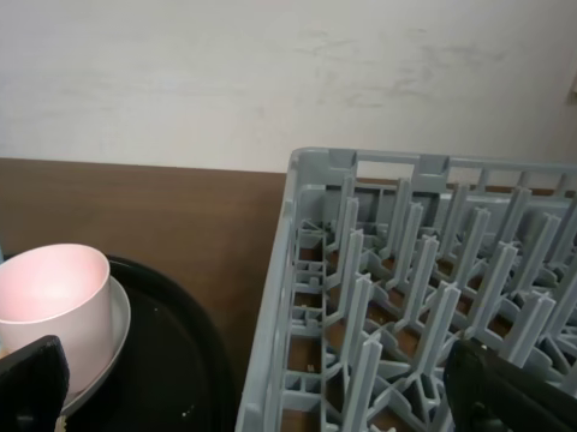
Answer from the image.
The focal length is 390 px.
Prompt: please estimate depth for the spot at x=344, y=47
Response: 536 mm.

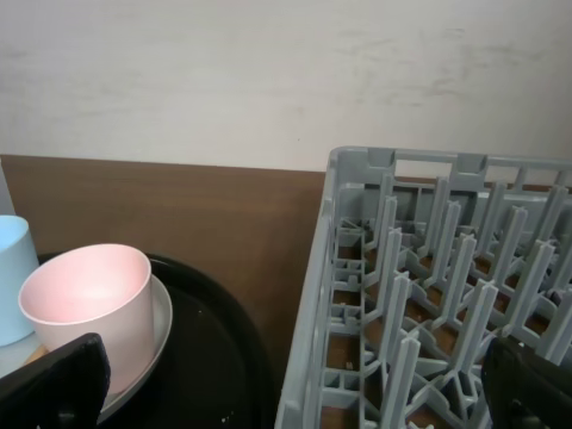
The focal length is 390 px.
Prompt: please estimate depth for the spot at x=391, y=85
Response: 546 mm.

